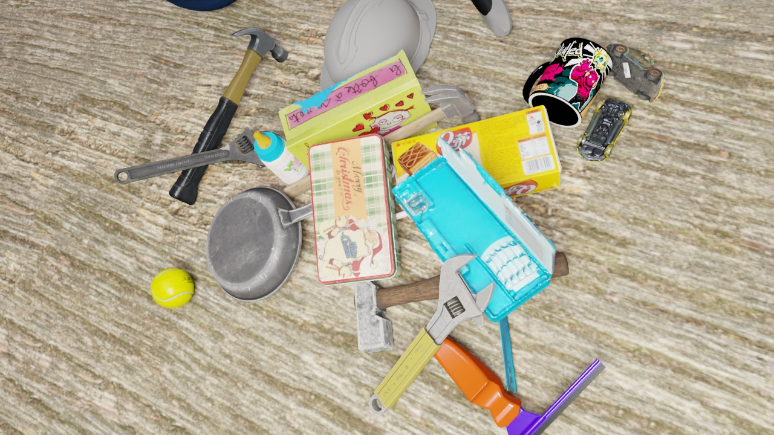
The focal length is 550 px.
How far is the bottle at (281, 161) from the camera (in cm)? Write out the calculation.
Opposite edges: (256, 131), (297, 181)
True size ≈ 10.1 cm
Size in pixels = √((297 − 256)² + (181 − 131)²) = 65 px
Depth = focal length × true size ÷ size in pixels = 550 × 10.1 ÷ 65 = 85.5 cm
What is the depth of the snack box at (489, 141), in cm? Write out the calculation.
Opposite edges: (396, 185), (555, 144)
True size ≈ 24.2 cm
Size in pixels = √((555 − 396)² + (185 − 144)²) = 164 px
Depth = focal length × true size ÷ size in pixels = 550 × 24.2 ÷ 164 = 81.2 cm
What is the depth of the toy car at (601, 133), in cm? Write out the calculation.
Opposite edges: (619, 100), (586, 160)
True size ≈ 9.7 cm
Size in pixels = √((619 − 586)² + (160 − 100)²) = 68 px
Depth = focal length × true size ÷ size in pixels = 550 × 9.7 ÷ 68 = 78.5 cm
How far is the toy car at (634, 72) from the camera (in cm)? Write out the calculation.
Opposite edges: (605, 46), (661, 89)
True size ≈ 10.3 cm
Size in pixels = √((661 − 605)² + (89 − 46)²) = 71 px
Depth = focal length × true size ÷ size in pixels = 550 × 10.3 ÷ 71 = 79.8 cm
